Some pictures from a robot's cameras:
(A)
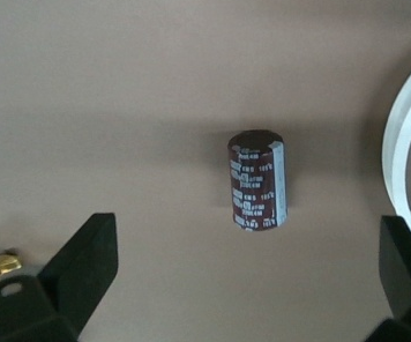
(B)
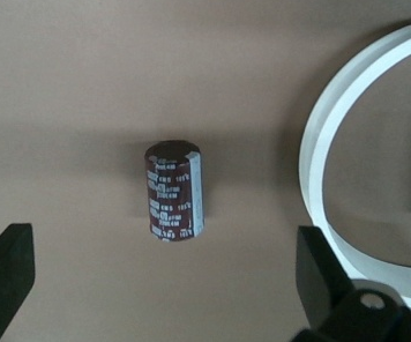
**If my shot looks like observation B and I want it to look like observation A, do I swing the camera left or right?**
Left.

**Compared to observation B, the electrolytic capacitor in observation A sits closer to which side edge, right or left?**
Right.

